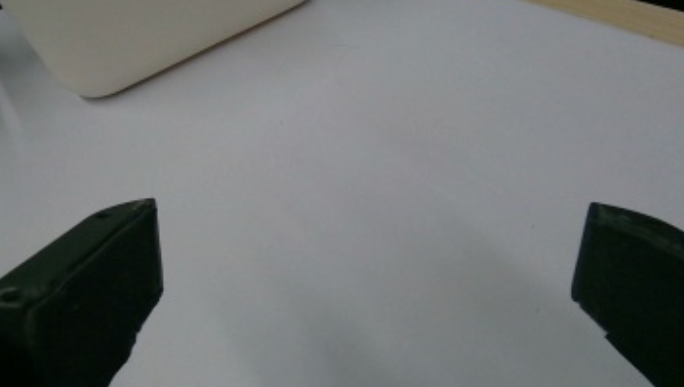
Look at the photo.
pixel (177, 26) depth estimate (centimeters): 32
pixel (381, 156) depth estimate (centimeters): 26
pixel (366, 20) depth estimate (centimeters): 37
